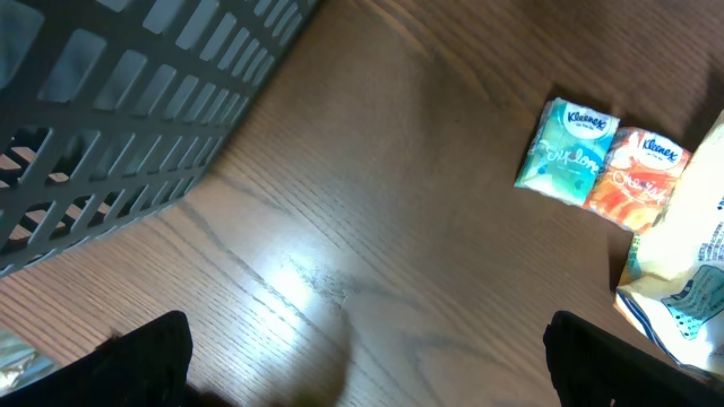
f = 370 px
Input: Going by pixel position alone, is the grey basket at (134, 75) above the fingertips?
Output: yes
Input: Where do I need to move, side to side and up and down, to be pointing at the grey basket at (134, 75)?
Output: 0.095 m left and 0.054 m up
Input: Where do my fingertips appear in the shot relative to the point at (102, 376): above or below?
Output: above
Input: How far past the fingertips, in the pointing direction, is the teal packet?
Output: ~0.208 m
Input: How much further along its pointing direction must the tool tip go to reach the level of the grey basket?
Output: ~0.089 m
